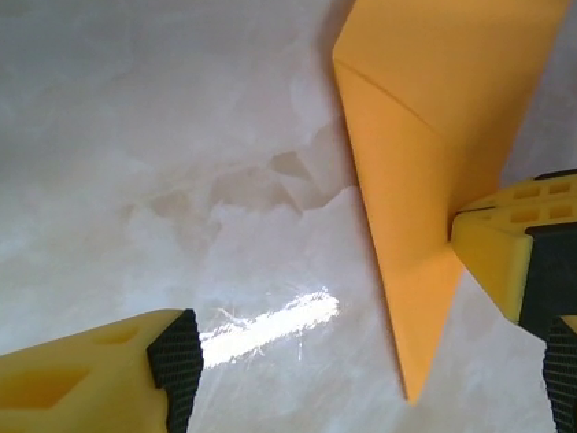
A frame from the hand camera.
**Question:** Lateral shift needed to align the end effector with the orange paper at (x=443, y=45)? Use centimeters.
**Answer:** 2.6 cm to the right

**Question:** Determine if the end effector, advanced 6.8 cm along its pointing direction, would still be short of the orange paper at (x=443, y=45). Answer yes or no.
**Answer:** Yes

